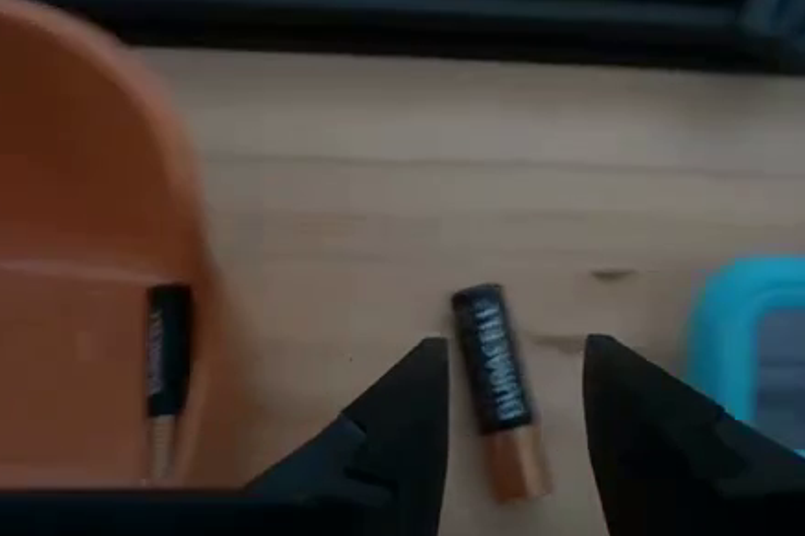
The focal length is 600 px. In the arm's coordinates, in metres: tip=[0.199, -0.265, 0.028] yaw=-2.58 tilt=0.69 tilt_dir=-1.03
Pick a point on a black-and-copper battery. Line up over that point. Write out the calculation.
Black-and-copper battery: pixel (503, 406)
Where the gripper would land: (485, 376)
Gap right in the image ≈ 0.004 m
Gap up in the image ≈ -0.007 m
Image right, in the arm's axes = (cos(yaw), sin(yaw)) = (cos(-2.58), sin(-2.58)) = (-0.846, -0.533)
Image up, in the arm's axes = (-sin(yaw), cos(yaw)) = (0.533, -0.846)
Move = gap right × image right + gap up × image up = 0.004 × (-0.846, -0.533) + (-0.007) × (0.533, -0.846) = (-0.007, 0.004) m
New position = tip + move = (0.199, -0.265) + (-0.007, 0.004) = (0.192, -0.261) m
Distance to move = √((-0.007)² + 0.004²) = 0.008 m
Lined up before moving (within 0.02 m)? 0.008 < 0.02, so yes
